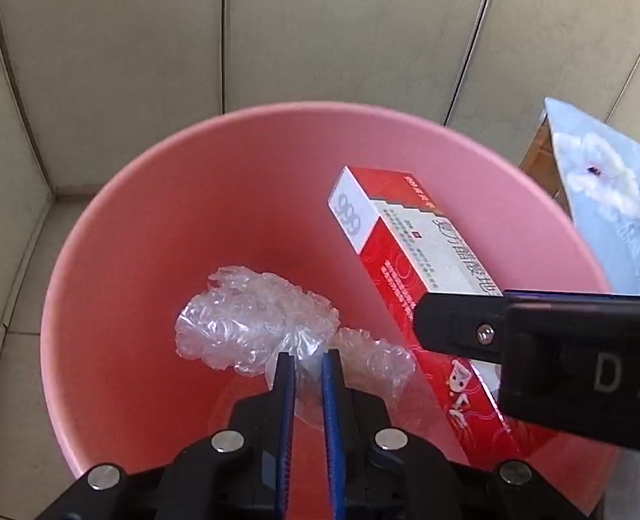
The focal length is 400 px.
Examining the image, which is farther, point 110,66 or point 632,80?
point 632,80

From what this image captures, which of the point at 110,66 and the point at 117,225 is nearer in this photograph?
the point at 117,225

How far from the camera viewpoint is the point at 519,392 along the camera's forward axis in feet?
0.268

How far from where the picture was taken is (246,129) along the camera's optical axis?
19.4cm

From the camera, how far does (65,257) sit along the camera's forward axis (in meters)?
0.124

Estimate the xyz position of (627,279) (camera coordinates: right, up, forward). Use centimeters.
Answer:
(15.9, -0.9, 16.4)

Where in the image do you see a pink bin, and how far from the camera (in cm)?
[104,317], 13.9 cm

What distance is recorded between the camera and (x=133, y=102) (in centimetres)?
58.7

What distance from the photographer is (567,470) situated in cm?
11.0

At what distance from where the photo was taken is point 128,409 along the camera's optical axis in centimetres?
13.1

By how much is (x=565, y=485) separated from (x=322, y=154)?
0.646ft

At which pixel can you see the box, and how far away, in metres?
(398, 238), 0.158 metres

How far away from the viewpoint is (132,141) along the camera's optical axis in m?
0.651

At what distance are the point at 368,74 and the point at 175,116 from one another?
331mm

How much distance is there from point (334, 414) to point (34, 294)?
72.4 centimetres

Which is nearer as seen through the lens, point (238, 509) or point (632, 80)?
point (238, 509)

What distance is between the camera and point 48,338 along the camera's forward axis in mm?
104

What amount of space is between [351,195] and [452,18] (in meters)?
0.530

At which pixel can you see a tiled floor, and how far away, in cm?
[15,424], 46.0 cm

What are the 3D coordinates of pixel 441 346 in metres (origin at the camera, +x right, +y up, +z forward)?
(0.040, -0.028, 0.127)
